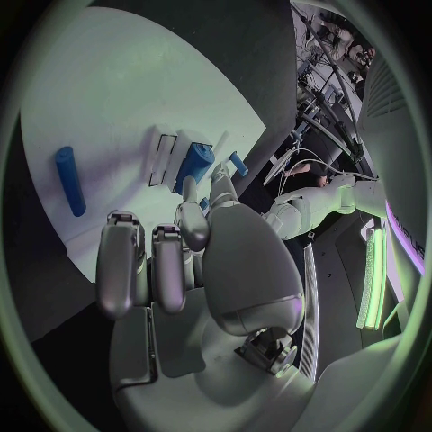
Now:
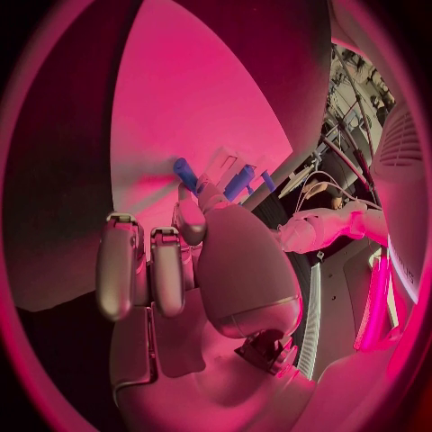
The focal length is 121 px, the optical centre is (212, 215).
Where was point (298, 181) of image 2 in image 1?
[281, 165]
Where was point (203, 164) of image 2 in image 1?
[137, 153]
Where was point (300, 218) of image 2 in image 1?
[283, 201]
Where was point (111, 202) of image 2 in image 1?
[50, 217]
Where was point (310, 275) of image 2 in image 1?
[303, 257]
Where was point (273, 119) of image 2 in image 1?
[223, 82]
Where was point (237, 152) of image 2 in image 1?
[181, 130]
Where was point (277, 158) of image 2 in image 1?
[247, 137]
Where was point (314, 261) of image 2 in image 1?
[306, 242]
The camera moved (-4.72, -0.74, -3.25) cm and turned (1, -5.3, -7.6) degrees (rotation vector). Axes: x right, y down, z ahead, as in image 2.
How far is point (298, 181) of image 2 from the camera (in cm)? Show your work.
Match in image 1: (281, 165)
Lens distortion: too large to triangulate
Depth by eye ≈ 136.8 cm
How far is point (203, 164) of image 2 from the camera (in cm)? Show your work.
Match in image 1: (137, 153)
Lens distortion: too large to triangulate
Depth by eye ≈ 14.0 cm
